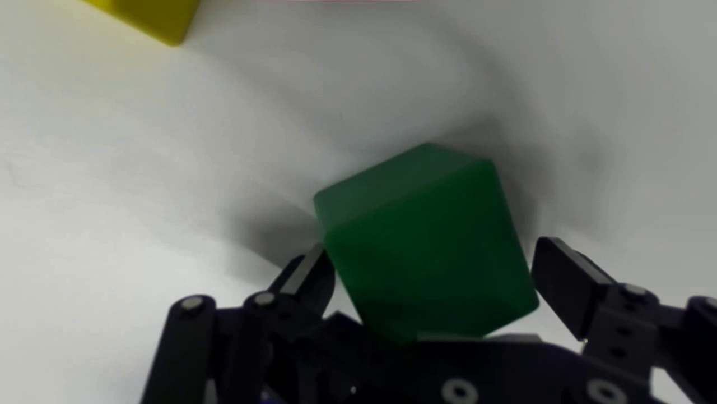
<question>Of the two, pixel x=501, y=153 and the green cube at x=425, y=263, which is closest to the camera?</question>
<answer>green cube at x=425, y=263</answer>
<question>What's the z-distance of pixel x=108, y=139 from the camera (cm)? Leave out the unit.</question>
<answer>13.1</answer>
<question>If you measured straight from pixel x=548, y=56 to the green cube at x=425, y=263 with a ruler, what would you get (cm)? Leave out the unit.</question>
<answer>9.7</answer>
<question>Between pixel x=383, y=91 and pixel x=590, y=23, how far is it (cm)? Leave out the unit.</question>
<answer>8.5</answer>
